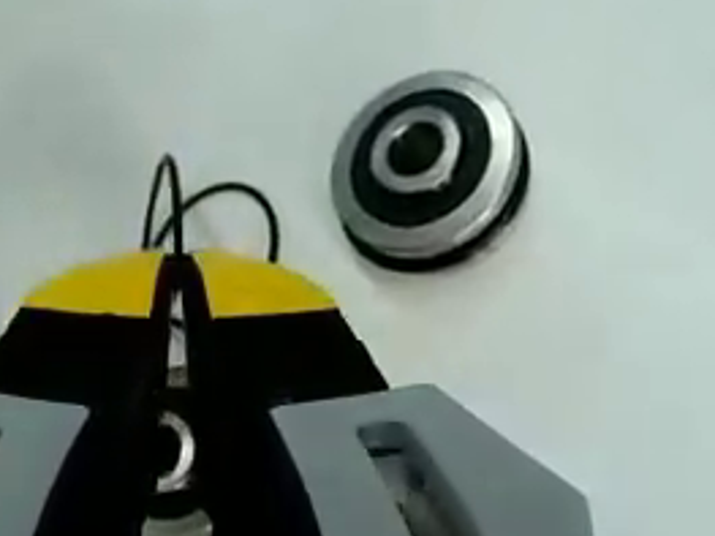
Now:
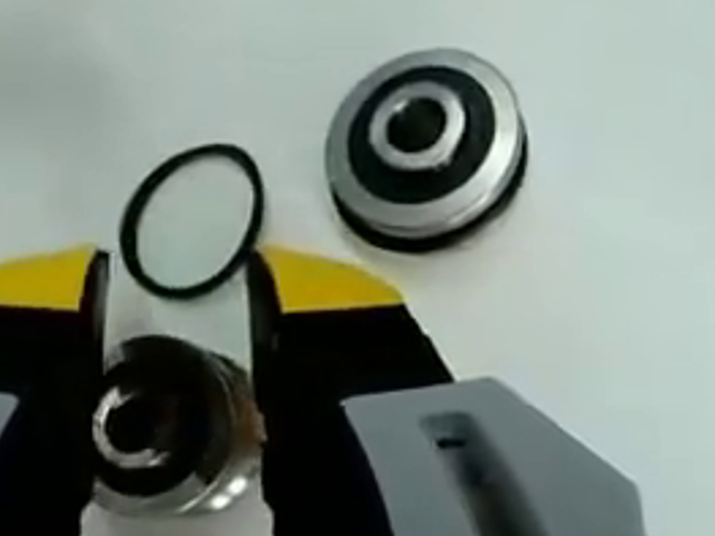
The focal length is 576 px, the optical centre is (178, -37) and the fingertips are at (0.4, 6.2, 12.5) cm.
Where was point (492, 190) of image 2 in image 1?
[493, 206]
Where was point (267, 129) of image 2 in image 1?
[276, 161]
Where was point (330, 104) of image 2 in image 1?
[333, 134]
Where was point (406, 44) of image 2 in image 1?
[401, 70]
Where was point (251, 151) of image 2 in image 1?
[262, 185]
